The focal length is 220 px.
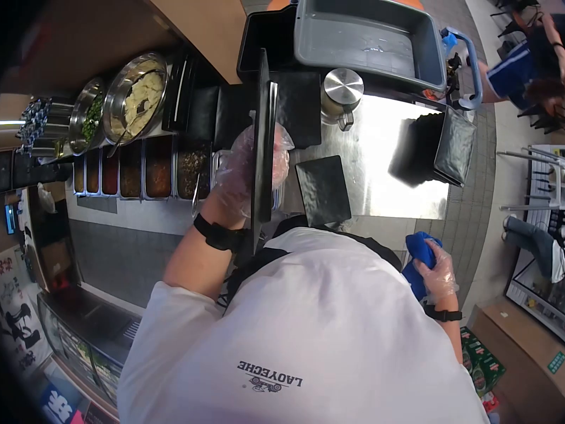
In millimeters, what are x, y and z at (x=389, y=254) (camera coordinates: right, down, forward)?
(216, 89, 401)

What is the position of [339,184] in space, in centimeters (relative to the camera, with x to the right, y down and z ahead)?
(16.9, -8.0, 62.3)

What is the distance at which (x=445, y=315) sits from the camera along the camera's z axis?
339 mm

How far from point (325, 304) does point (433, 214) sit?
2.038 feet

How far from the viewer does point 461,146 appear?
17.41 inches

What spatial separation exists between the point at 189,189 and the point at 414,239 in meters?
0.733

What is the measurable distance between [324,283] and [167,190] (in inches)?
28.93

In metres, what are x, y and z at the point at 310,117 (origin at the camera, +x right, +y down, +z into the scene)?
(0.062, -0.221, 0.472)

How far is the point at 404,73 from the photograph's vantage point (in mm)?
583

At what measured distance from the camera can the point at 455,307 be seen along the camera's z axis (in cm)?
33.8

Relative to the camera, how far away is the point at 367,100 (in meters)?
1.364

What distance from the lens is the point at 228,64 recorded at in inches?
25.35

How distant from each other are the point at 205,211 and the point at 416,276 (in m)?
0.483

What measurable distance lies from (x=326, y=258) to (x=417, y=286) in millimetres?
286

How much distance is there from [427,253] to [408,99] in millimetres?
687

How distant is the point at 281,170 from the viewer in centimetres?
27.8

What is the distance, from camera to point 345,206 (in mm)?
634

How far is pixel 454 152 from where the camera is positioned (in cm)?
44.8
